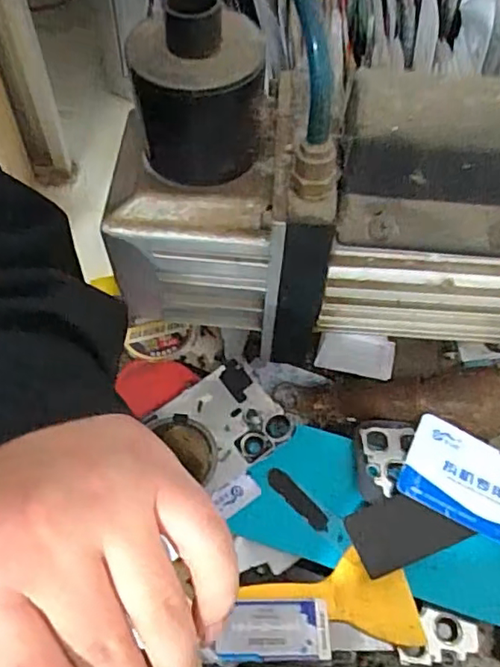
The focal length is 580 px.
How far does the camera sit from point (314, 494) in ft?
1.038

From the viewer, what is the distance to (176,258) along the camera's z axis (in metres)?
0.275

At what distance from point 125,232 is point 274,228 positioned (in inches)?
2.76

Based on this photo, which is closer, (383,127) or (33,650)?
(33,650)

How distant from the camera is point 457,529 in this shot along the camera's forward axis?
0.991 ft

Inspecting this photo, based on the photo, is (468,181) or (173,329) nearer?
(468,181)

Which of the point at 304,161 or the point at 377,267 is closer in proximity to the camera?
the point at 304,161

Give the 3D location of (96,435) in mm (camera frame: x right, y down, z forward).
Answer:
(-51, 34, 192)

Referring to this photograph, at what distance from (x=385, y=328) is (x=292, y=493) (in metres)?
0.105

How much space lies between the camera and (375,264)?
11.20 inches

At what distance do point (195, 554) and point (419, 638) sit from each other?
157mm

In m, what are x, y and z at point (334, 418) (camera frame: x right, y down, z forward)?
(0.051, 0.051, 0.345)

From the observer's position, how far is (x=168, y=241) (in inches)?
10.61

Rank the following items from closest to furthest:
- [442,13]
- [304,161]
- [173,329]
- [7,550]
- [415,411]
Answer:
1. [7,550]
2. [304,161]
3. [415,411]
4. [173,329]
5. [442,13]

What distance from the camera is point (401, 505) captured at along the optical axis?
30.5cm

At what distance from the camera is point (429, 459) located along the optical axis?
1.061 feet

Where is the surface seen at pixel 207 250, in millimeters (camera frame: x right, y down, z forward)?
(-20, -38, 271)

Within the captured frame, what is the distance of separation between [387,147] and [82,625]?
0.697 ft

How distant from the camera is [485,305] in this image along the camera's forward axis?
29.4cm

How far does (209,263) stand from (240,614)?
0.169 meters

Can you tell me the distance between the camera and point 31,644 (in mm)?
163

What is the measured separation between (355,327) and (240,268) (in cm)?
8.1

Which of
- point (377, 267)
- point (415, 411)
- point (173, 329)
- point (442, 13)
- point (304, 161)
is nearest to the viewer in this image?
point (304, 161)
